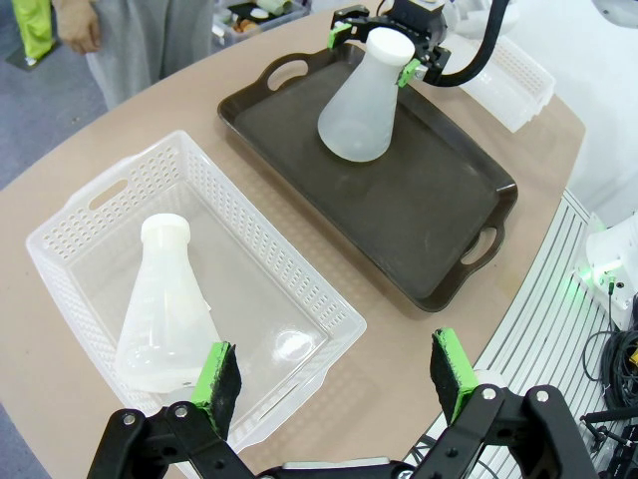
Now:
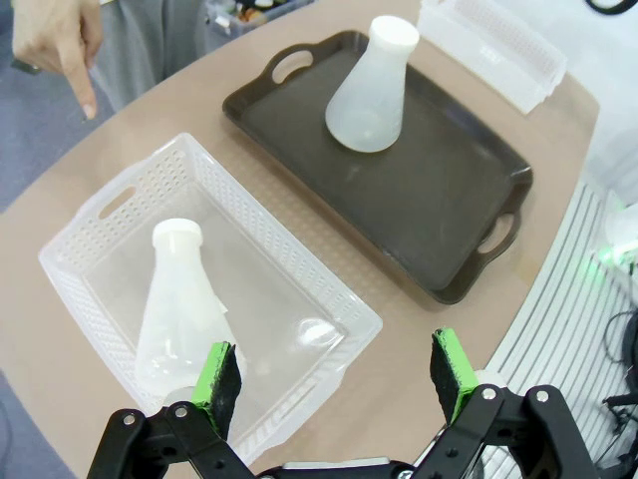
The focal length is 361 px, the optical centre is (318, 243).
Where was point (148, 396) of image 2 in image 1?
[126, 388]
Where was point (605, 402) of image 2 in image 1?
[583, 419]
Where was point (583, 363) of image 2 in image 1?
[563, 379]
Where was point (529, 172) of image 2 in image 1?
[514, 188]
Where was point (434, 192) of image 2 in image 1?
[420, 203]
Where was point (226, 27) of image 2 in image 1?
[221, 36]
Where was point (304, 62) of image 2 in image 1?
[299, 71]
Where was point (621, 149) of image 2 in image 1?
[605, 173]
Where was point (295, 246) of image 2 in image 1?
[283, 246]
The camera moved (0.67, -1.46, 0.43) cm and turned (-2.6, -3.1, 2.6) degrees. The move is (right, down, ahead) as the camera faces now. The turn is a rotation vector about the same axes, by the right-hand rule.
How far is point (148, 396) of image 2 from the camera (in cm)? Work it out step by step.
Same point in image 1: (126, 388)
Lens distortion: too large to triangulate
Depth ≈ 27.1 cm
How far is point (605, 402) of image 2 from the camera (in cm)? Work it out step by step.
Same point in image 1: (583, 419)
Lens distortion: too large to triangulate
Depth ≈ 50.0 cm
